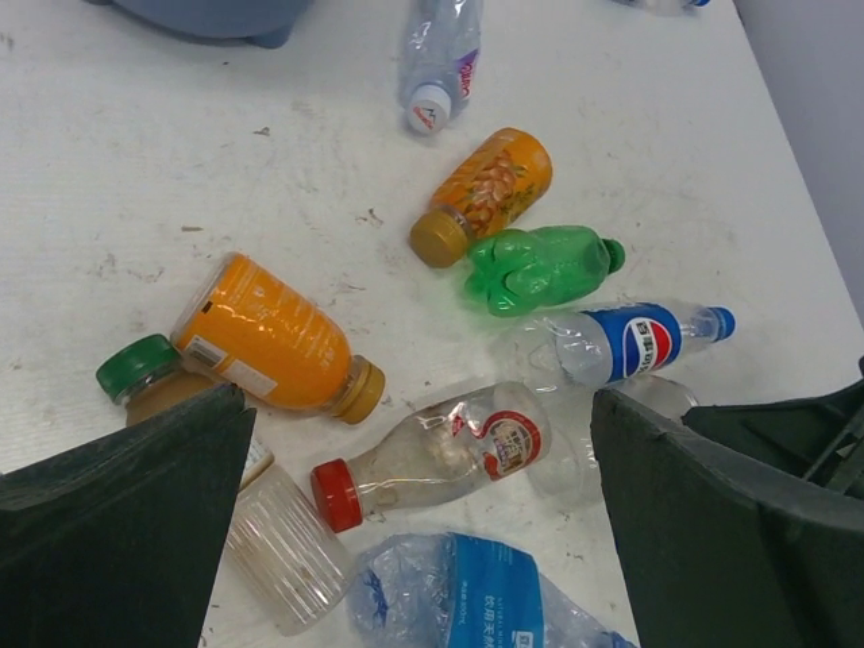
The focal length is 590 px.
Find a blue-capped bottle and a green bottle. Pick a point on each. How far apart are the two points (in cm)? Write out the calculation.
Blue-capped bottle: at (589, 347), depth ≈ 41.3 cm
Green bottle: at (542, 266), depth ≈ 40.2 cm
Gap across the image ≈ 6.6 cm
Depth gap = 41.3 − 40.2 = 1.1 cm
Distance = √(gap across the image² + depth gap²) = √(6.6² + 1.1²) = 6.7 cm
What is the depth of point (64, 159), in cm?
34.7
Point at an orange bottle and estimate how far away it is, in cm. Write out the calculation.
Pixel: (501, 178)
Opposite edges: (422, 259), (539, 141)
Size in the image = √((539 − 422)² + (259 − 141)²) = 166 px
Real size ≈ 12.3 cm
Depth = focal length × real size ÷ size in the image = 590 × 12.3 ÷ 166 = 43.7 cm
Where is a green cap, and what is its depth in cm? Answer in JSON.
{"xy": [151, 351], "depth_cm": 29.9}
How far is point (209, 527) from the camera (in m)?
0.124
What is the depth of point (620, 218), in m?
0.546
